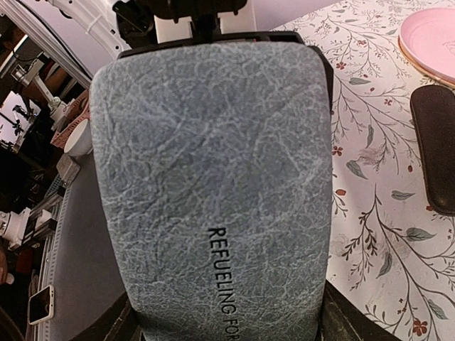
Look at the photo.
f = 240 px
1. Would lining up on the pink round plate @ [419, 40] mean heading right?
yes
2. Approach-axis distance from fingertips to the pink round plate @ [419, 40], please. Give it in millimetres.
252
3. Gripper vs the pink round plate @ [419, 40] in the camera picture: move up or move down to point straight at it?
up
